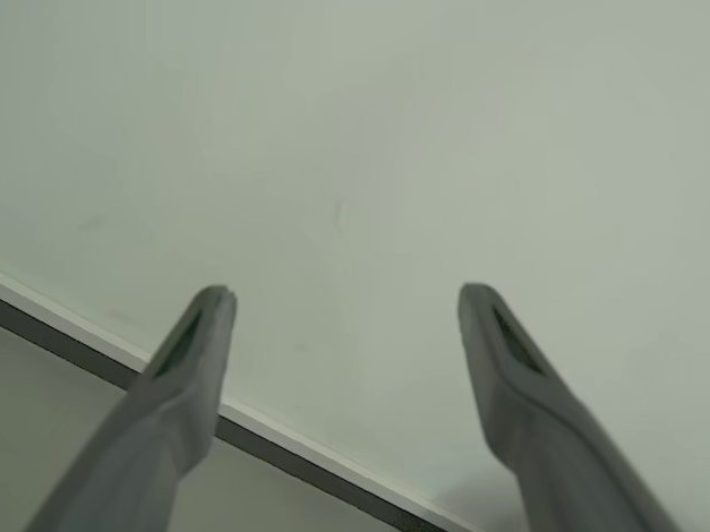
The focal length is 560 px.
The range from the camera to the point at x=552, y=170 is 57 centimeters.
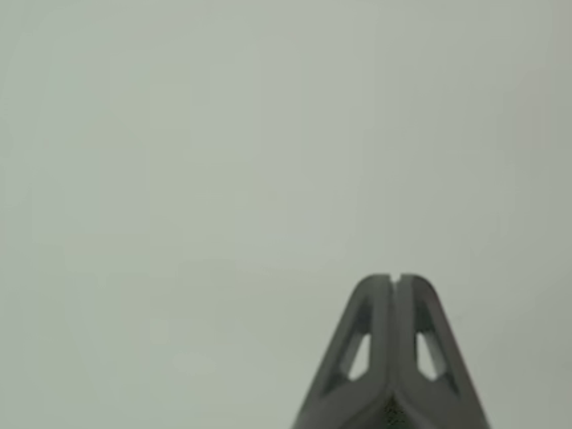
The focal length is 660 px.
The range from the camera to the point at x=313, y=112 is 56 centimeters.
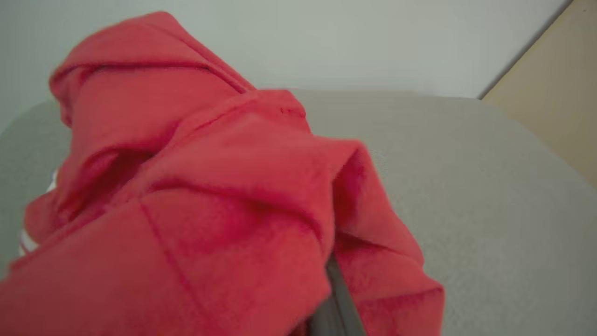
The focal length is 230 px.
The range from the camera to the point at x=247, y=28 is 35 centimeters.
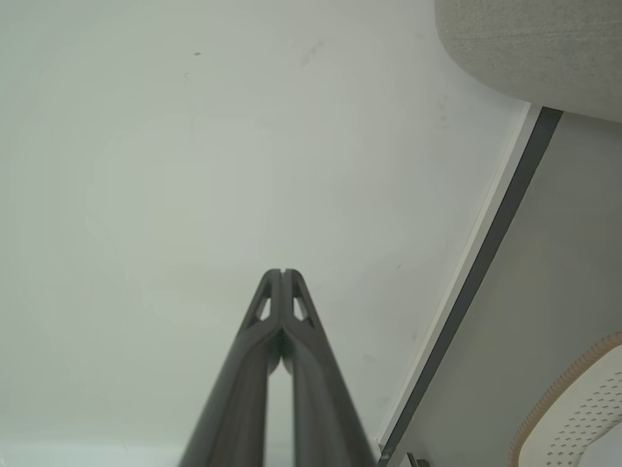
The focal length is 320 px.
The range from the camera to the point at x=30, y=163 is 48 centimeters.
